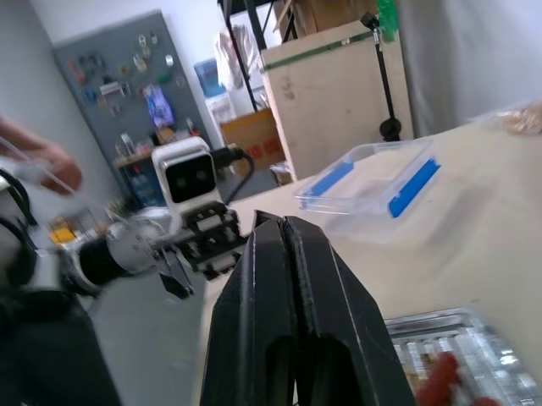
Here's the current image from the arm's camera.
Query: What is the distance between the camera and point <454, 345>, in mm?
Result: 254
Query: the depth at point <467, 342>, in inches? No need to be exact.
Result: 10
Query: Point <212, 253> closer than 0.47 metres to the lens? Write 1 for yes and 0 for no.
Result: 1
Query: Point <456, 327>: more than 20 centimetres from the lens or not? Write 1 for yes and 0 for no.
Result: 1
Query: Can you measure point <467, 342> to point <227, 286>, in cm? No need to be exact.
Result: 26
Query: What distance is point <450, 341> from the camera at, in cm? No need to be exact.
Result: 26
